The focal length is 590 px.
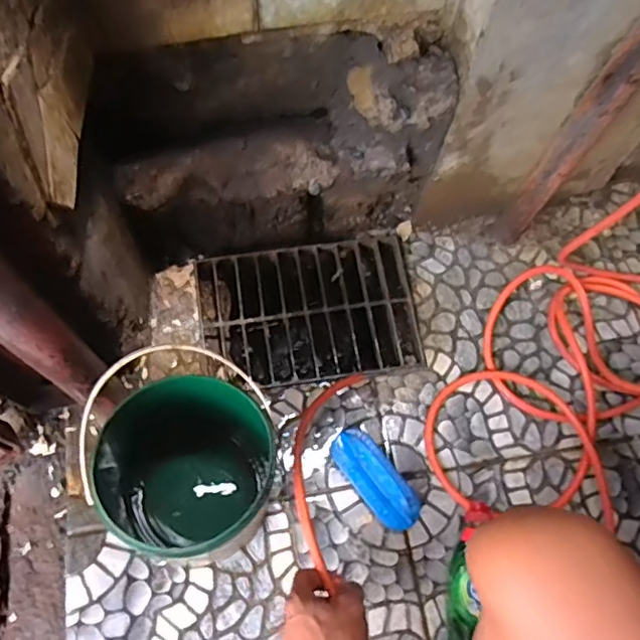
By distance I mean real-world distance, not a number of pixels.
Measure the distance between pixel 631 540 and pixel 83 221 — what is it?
28.97 inches

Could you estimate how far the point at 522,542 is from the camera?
1.364 feet

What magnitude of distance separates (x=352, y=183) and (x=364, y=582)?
489 mm

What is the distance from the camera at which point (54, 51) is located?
1.651 feet

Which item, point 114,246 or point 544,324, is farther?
point 544,324

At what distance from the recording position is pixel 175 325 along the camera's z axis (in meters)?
0.81

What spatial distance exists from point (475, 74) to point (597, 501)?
531 millimetres

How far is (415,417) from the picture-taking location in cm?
77.4

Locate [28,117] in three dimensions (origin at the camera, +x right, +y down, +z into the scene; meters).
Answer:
(-0.213, -0.149, 0.430)

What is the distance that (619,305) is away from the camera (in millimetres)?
858

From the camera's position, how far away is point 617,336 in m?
0.84

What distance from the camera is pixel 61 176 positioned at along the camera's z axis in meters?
0.49

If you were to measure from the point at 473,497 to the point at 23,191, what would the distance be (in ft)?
1.98

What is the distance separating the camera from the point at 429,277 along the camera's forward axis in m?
0.86

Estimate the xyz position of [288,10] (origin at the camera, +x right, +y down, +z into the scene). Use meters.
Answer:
(-0.032, -0.311, 0.589)

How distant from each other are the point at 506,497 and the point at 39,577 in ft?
1.88

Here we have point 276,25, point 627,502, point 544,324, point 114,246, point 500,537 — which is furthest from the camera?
point 544,324

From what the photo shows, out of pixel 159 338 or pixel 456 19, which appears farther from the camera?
pixel 159 338

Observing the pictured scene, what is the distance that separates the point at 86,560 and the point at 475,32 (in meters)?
0.72

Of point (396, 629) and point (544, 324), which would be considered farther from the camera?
point (544, 324)

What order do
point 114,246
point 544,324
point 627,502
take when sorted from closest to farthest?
1. point 114,246
2. point 627,502
3. point 544,324

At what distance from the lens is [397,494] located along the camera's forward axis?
2.269 ft

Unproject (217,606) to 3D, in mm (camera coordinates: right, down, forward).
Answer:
(-116, 326, 669)
